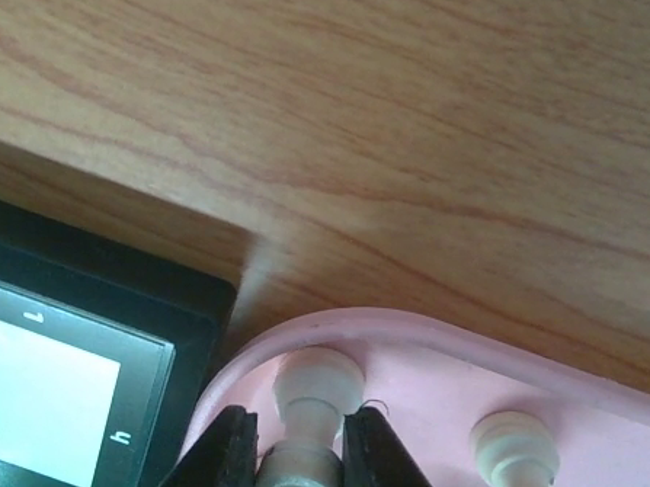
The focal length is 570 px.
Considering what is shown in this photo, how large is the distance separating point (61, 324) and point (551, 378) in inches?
3.27

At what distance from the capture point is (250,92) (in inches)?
3.69

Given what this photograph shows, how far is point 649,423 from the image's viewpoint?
0.097 m

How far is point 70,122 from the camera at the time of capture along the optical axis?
0.321 ft

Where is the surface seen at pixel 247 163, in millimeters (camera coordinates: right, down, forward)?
(-13, -14, 98)

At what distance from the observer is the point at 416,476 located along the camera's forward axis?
6.9cm

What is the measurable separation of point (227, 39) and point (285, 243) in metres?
0.036

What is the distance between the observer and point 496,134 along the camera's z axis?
94 millimetres

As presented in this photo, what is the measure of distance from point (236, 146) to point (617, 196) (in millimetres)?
64

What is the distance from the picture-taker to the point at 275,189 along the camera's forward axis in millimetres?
100

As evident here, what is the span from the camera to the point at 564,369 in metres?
0.098

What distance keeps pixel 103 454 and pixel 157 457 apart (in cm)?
1.0

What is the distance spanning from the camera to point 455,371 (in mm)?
109

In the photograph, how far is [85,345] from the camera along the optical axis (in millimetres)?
97

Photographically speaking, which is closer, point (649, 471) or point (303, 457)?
point (303, 457)

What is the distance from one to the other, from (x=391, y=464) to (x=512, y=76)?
60 mm

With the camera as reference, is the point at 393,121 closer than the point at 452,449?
Yes

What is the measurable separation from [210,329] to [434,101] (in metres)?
0.053

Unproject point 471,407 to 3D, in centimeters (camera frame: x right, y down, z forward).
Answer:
(2.8, 3.2, 11.2)

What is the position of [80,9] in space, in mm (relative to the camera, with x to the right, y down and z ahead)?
(-40, -38, 90)

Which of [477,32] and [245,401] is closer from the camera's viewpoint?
[477,32]
